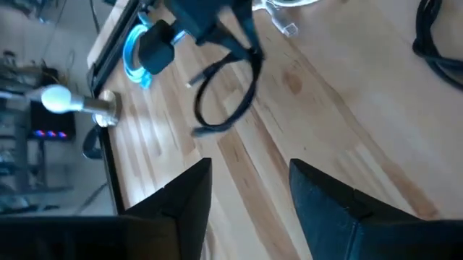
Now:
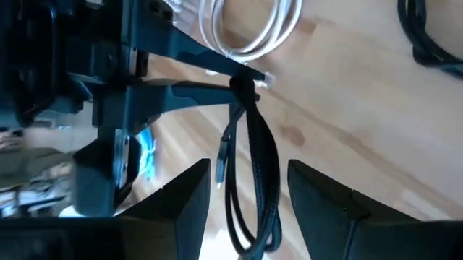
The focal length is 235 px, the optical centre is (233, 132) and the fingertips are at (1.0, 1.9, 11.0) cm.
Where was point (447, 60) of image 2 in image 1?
[432, 53]
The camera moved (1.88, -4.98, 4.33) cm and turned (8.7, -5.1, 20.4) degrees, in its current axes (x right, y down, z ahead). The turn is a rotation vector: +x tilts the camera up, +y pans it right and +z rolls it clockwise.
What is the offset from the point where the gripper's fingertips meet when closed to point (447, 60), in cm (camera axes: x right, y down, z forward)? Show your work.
In image 1: (432, 53)
Lens distortion: small
With the camera's turn undone = (432, 53) rotated by (-8.7, 5.1, -20.4) degrees = (421, 18)
Disparity in y = 18 - 60 = -42 px
Pixels from centre = 18 - 132 = -114 px
Depth = (focal length * move down - pixels from centre * move ahead) / disparity = (235 * (-4.98) - (-114) * 4.33) / (-42) = (-1170.3 - (-493.62)) / (-42) = -676.68 / (-42) = 16.1 cm
Right of the camera ~ 14.9 cm
Down from the camera ~ -5.0 cm
From the fingertips = (right, down, depth) - fingertips = (14.9, -5.0, 16.1) - (1.0, 1.9, 11.0) = (13.9, -6.9, 5.1) cm
Is that point where the fingertips would close? no
